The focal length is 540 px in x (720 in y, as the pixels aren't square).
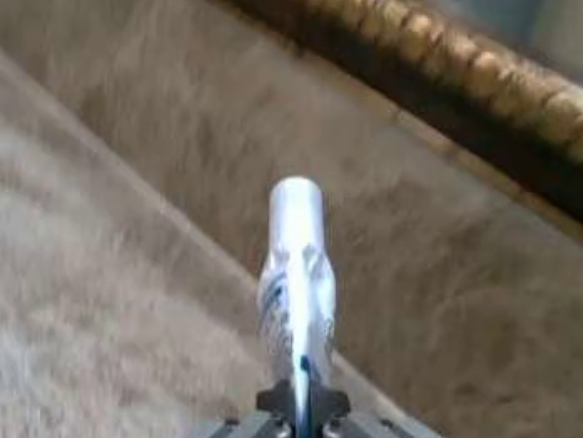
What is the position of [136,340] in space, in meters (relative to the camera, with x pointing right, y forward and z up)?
(-0.092, 0.320, -0.054)

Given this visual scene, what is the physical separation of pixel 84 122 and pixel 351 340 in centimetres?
27.5

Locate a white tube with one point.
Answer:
[296, 278]

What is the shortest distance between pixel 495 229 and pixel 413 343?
73 millimetres

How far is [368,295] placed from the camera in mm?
344

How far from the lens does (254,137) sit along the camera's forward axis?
1.222 feet

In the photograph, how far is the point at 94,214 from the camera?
1.297 ft

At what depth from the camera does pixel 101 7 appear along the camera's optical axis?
0.435 metres

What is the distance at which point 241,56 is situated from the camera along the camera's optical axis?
14.48 inches

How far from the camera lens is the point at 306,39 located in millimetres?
336

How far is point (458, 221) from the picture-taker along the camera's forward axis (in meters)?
0.306

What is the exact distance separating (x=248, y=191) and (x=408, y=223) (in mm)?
117

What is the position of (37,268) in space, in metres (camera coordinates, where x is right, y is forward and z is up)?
(-0.160, 0.336, -0.023)

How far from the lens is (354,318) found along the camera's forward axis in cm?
35.3

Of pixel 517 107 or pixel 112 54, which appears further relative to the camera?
pixel 112 54

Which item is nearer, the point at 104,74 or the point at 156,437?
the point at 156,437

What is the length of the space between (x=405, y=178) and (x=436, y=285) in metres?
0.050
